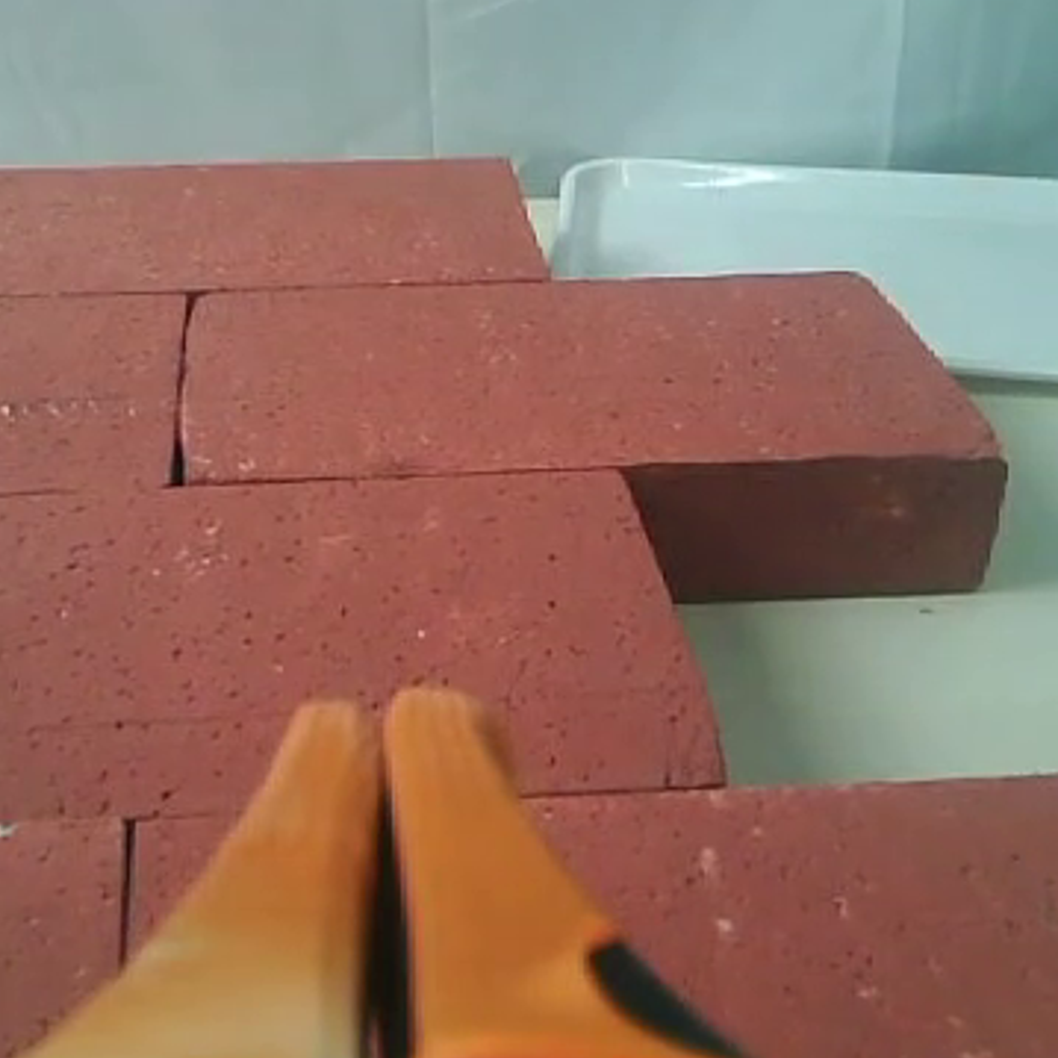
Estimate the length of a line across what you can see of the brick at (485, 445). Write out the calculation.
True size: about 23.0 cm
Edge pixels: (188, 455), (989, 430)
Size in the image = sqrt((989 - 188)^2 + (455 - 430)^2) = 801 px
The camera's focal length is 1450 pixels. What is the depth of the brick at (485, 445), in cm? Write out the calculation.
Distance = focal length * true size / size in the image = 1450 * 23.0 / 801 = 41.6 cm
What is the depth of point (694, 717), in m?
0.319
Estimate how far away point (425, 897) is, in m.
0.087
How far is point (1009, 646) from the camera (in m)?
0.418
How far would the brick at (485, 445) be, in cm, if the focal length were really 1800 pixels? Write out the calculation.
Distance = focal length * true size / size in the image = 1800 * 23.0 / 801 = 51.7 cm
